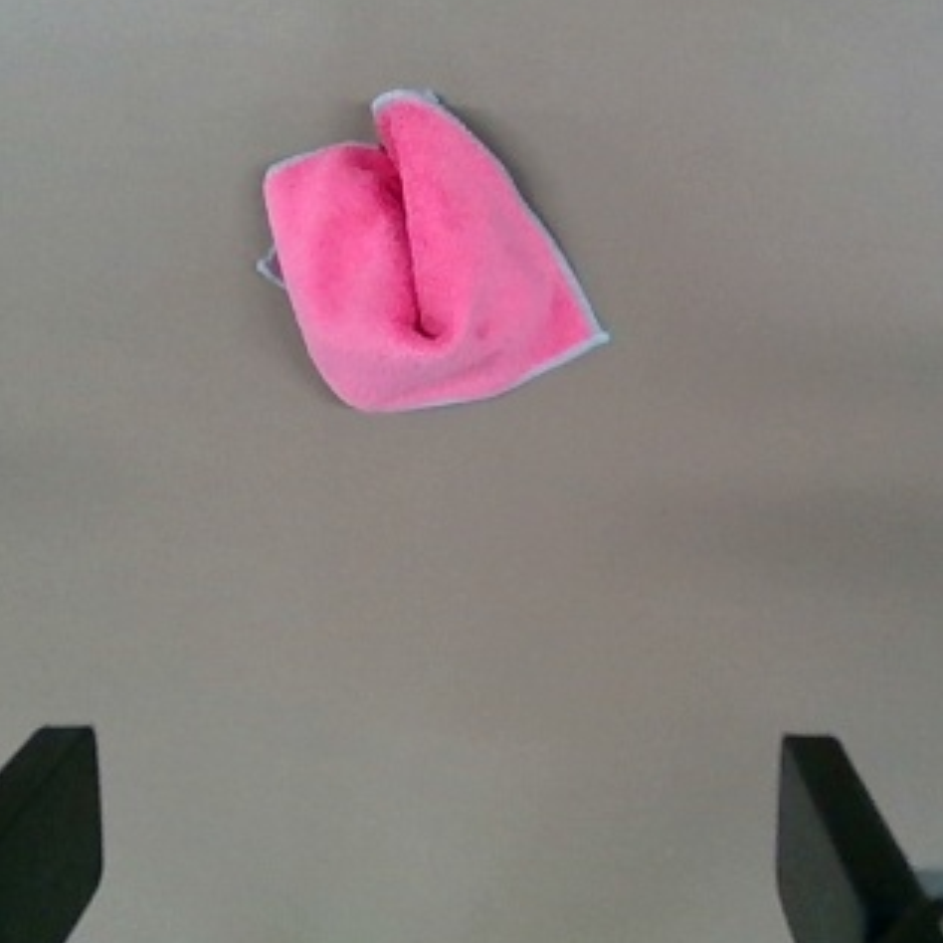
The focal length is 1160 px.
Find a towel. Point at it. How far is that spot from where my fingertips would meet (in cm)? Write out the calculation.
Where the fingertips would meet: at (450, 759), depth ≈ 16.4 cm
Towel: at (425, 261), depth ≈ 51.2 cm
Ahead = object depth - fingertip depth = 51.2 - 16.4 = 34.8 cm
Right of the fingertips ≈ -3.4 cm
Down from the fingertips ≈ -9.4 cm
Total distance = √(ahead² + right² + down²) = √(34.8² + (-3.4)² + (-9.4)²) = 36.2 cm
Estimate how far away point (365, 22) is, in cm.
54.9
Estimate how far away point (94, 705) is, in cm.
62.8
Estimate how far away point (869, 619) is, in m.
0.623
